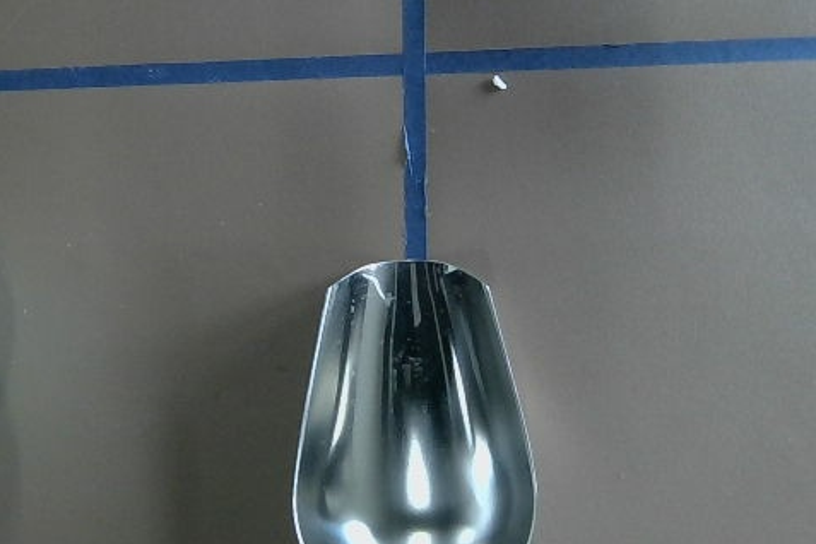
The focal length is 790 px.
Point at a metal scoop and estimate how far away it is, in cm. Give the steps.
Position in the image: (413, 455)
Edge pixels: (295, 472), (534, 472)
Span in the image = 534 - 295 = 239 px
Physical span ~ 9.8 cm
Depth = focal length * physical span / span in the image = 790 * 9.8 / 239 = 32.4 cm
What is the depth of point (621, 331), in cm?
35.0
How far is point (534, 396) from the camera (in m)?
0.354
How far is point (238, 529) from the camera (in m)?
0.363
